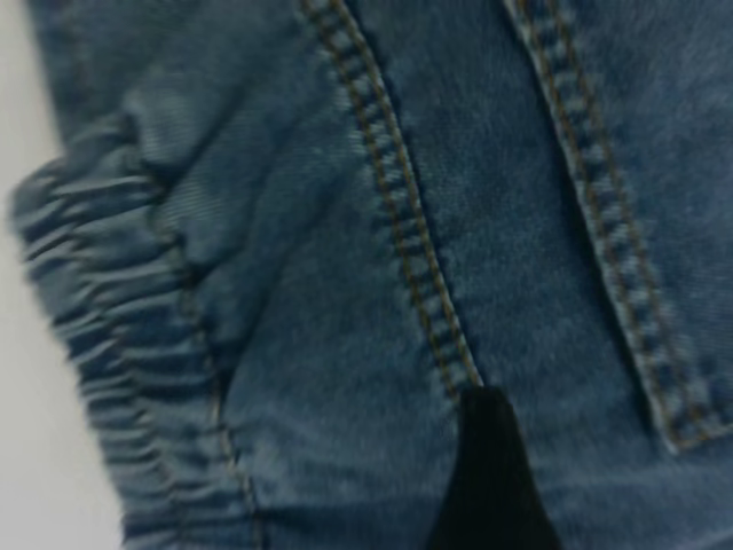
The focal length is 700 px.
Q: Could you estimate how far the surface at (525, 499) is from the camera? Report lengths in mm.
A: 90mm
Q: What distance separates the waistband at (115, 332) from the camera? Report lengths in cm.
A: 22.4cm
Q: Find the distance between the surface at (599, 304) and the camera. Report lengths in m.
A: 0.202m
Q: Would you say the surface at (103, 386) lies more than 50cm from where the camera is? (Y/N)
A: N
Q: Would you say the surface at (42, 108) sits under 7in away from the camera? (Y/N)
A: N
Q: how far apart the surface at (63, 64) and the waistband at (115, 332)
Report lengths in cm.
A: 8.4cm
